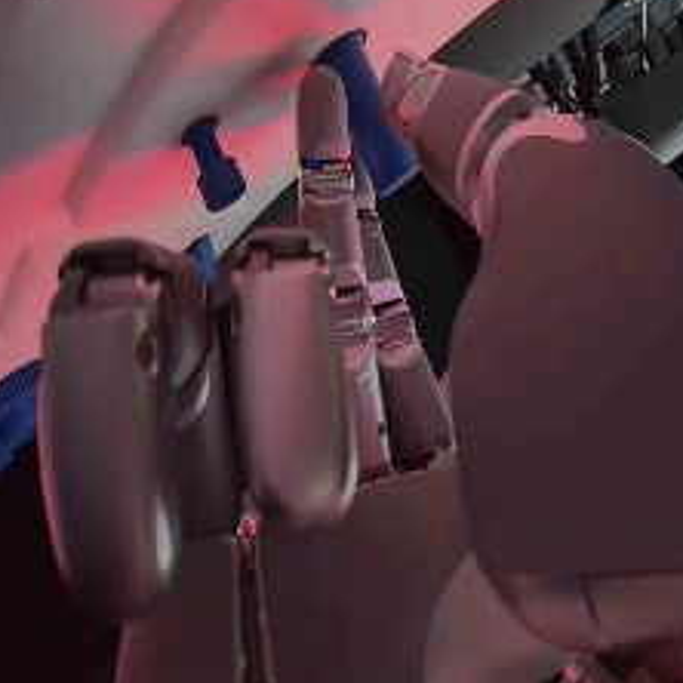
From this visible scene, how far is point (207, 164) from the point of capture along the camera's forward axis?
0.115 metres

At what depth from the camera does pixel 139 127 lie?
3.80 inches

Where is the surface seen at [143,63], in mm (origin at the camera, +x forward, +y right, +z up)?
(83, -48, 46)

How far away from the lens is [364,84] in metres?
0.121

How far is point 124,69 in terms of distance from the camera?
0.081 metres

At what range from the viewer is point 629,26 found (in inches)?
36.25

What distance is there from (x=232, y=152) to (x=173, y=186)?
0.080 ft

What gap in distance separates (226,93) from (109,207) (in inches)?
1.88

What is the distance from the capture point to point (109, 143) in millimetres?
97

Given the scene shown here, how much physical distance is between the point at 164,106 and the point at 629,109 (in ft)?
4.739

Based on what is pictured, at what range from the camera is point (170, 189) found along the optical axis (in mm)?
140

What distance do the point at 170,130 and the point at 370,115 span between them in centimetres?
6.1

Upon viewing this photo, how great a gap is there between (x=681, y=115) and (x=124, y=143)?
1.506 meters

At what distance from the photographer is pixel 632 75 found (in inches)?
39.41

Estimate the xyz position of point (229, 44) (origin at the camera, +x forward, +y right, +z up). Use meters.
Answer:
(0.090, -0.030, 0.055)

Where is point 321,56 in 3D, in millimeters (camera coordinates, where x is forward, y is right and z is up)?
(121, -10, 71)

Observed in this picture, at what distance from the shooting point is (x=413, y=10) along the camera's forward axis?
13.7 centimetres
